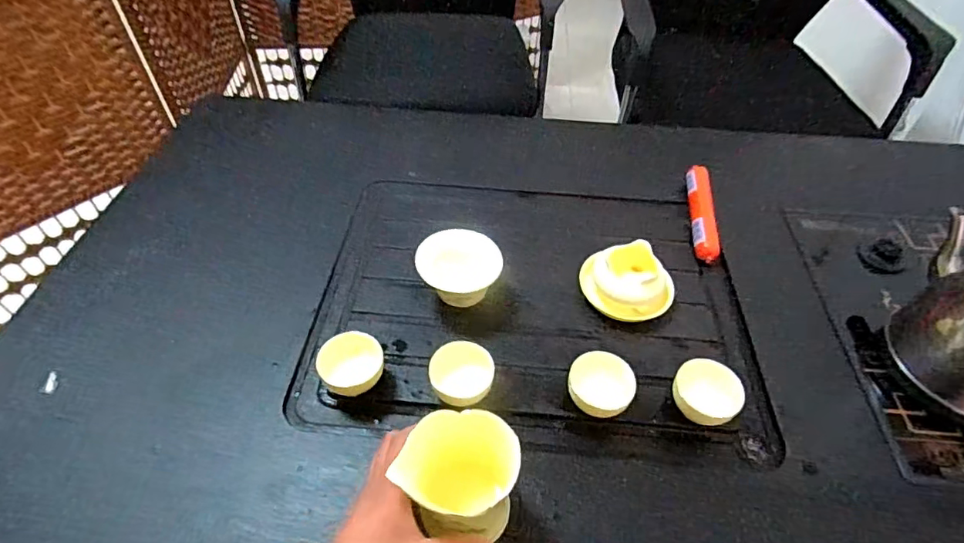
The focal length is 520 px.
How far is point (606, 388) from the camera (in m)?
0.468
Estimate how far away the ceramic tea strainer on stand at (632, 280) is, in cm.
58.3
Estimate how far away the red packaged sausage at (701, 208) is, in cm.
68.1
